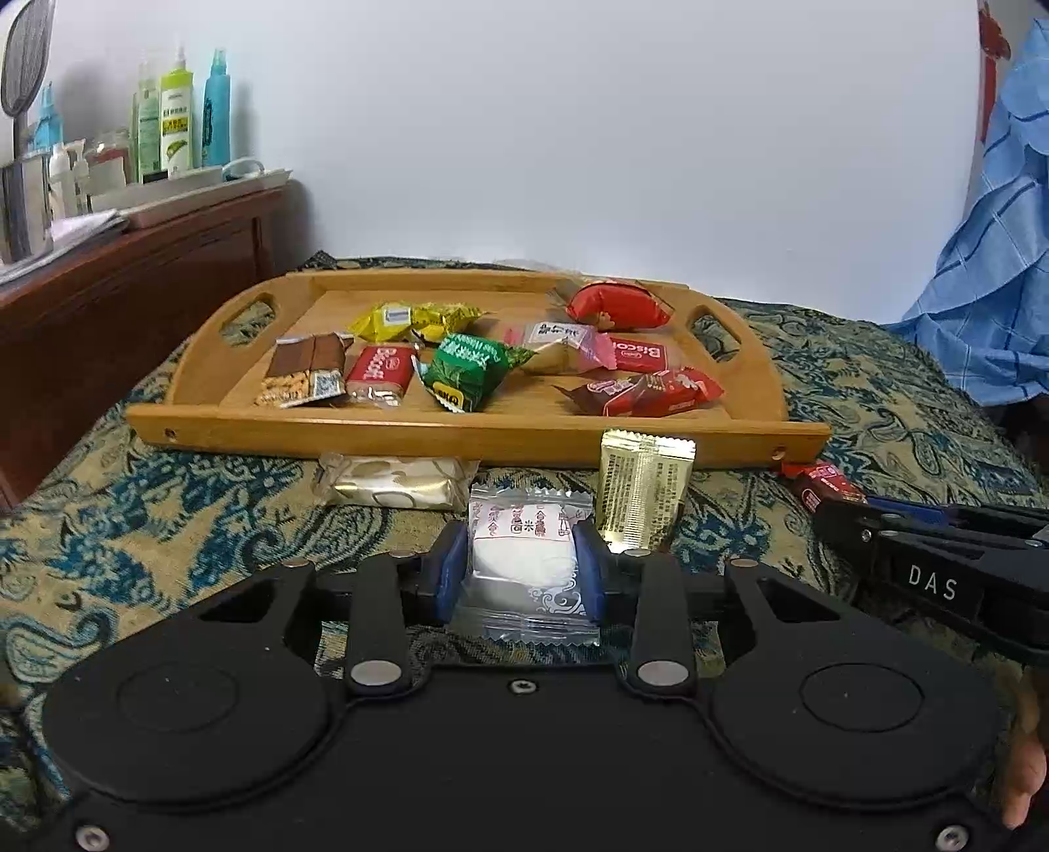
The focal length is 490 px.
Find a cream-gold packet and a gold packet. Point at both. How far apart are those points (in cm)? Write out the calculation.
Cream-gold packet: pixel (394, 482), depth ≈ 19.1 cm
Gold packet: pixel (643, 491), depth ≈ 17.5 cm
Offset in the image plane ≈ 9.6 cm
Depth offset = 19.1 − 17.5 = 1.6 cm
Distance = √(offset in the image plane² + depth offset²) = √(9.6² + 1.6²) = 9.7 cm
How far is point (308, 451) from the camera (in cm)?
21.5
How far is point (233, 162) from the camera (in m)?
0.504
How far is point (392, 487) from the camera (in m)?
0.190
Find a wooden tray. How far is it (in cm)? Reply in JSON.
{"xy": [459, 436], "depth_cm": 21.0}
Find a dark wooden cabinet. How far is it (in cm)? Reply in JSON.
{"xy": [132, 295], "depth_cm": 31.1}
